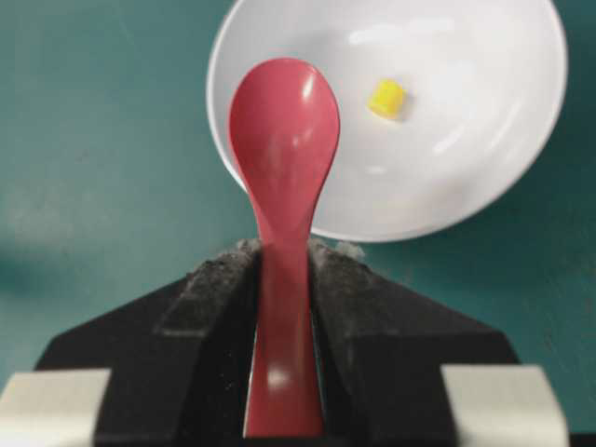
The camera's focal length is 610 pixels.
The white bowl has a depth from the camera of 25cm.
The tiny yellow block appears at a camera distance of 30cm.
